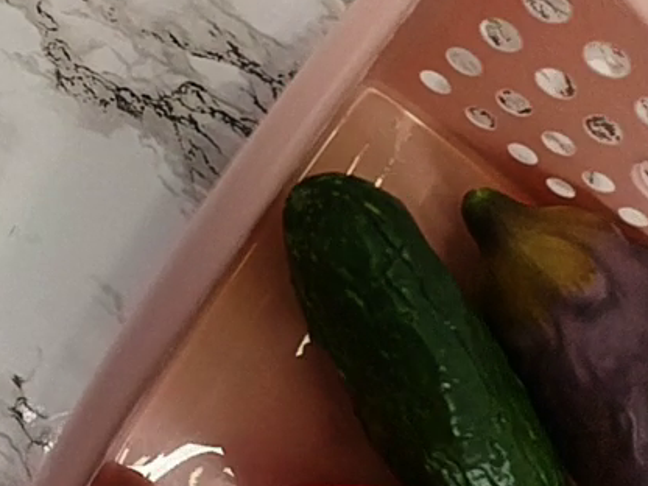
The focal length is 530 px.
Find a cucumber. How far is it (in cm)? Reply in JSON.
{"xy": [443, 407], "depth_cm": 10.3}
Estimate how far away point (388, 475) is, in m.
0.149
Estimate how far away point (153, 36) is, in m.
0.131
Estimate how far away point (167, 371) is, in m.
0.136
